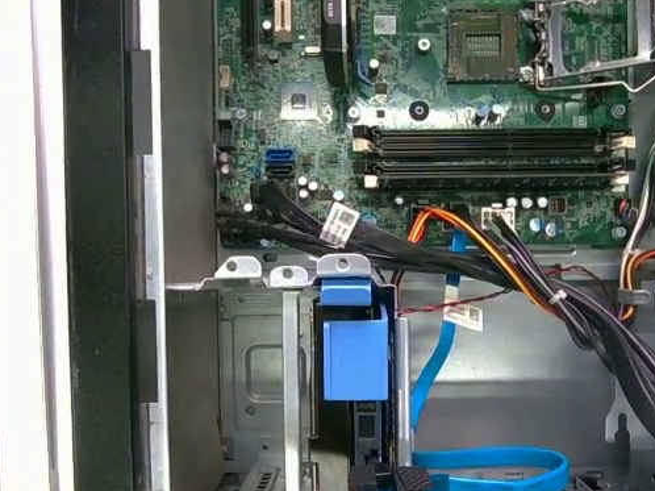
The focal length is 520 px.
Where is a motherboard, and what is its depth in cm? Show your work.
Location: (374, 91)
Edge pixels: (217, 107), (628, 107)
Size in the image = 628 - 217 = 411 px
True size ≈ 24.4 cm
Distance from the camera = focal length · true size / size in the image = 520 · 24.4 / 411 = 30.9 cm
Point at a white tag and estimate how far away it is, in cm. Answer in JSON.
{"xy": [342, 217], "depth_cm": 23.9}
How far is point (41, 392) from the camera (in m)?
0.34
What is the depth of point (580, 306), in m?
0.26
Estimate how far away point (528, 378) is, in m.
0.33
